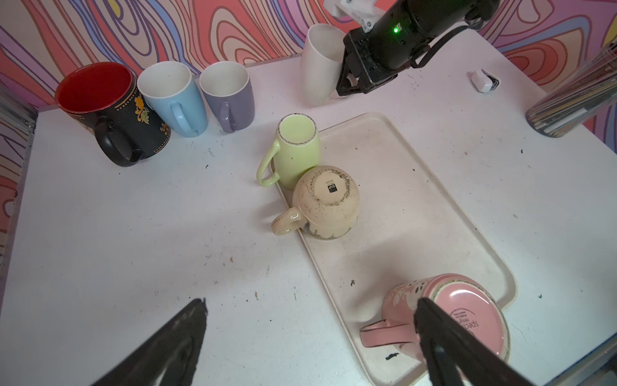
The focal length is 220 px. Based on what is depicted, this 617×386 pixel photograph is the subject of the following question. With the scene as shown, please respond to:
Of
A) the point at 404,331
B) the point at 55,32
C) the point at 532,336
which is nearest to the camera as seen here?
the point at 404,331

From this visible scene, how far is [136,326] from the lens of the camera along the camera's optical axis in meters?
0.292

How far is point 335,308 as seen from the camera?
0.301m

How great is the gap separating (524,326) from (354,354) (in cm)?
25.3

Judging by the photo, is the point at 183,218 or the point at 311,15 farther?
the point at 311,15

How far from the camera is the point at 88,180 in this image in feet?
1.247

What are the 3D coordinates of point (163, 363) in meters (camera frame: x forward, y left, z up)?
(0.070, 0.048, -0.053)

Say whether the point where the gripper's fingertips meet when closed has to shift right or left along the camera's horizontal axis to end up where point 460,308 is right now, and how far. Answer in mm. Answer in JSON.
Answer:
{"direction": "right", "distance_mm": 150}

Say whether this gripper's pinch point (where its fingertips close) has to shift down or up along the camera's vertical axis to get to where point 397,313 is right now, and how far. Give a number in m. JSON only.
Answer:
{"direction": "down", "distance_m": 0.087}

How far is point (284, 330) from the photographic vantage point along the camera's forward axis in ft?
0.977

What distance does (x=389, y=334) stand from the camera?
233 millimetres

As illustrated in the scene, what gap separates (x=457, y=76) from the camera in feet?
1.782

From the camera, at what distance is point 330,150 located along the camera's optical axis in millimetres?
427

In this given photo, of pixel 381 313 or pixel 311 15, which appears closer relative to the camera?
pixel 381 313

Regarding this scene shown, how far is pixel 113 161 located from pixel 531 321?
65.2cm

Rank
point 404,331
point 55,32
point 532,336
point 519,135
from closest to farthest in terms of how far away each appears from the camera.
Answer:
point 404,331
point 532,336
point 55,32
point 519,135

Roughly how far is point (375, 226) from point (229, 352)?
27.2 centimetres

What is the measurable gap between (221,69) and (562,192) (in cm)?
68.2

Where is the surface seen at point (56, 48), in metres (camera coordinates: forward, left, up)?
(0.407, 0.481, 0.250)

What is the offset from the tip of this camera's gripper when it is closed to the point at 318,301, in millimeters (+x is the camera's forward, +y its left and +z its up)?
(220, -13, -102)

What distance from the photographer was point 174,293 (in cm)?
31.1

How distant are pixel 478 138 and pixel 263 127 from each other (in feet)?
1.499

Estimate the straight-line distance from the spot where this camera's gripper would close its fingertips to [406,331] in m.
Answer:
0.182

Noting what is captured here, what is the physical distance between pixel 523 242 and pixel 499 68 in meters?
0.451

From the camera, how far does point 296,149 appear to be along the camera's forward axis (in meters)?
0.303

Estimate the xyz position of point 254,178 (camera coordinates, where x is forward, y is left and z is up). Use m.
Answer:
(0.397, 0.103, 0.020)

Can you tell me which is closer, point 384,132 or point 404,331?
point 404,331
